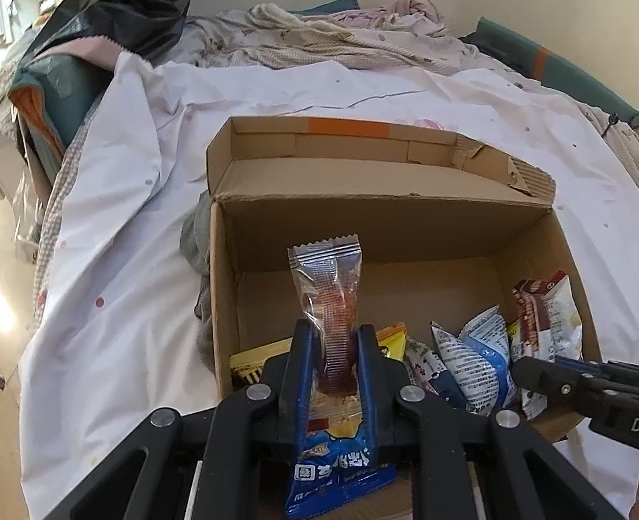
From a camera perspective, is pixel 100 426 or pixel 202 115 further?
pixel 202 115

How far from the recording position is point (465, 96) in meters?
0.601

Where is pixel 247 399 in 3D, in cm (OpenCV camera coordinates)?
(-1.9, 3.7, 7.7)

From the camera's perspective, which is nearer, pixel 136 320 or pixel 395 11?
pixel 136 320

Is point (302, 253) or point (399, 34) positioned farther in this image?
point (399, 34)

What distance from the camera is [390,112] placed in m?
0.537

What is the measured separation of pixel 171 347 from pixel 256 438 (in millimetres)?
216

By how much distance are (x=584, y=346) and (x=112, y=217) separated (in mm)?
494

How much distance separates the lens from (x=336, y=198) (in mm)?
185

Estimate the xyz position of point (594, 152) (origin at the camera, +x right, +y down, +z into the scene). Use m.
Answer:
(0.635, -0.246, 0.487)

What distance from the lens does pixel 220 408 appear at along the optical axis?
72mm

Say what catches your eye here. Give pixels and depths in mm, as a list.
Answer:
- open cardboard box (382, 227): 223 mm
- white sheet (127, 212): 315 mm
- red-brown snack (328, 278): 120 mm

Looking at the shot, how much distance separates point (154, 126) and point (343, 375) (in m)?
0.421

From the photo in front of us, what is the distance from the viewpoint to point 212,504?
0.141 feet

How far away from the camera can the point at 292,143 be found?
1.081 ft

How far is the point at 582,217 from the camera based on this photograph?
15.32 inches

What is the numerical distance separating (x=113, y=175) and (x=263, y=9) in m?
0.994

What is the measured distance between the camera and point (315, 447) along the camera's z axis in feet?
0.461
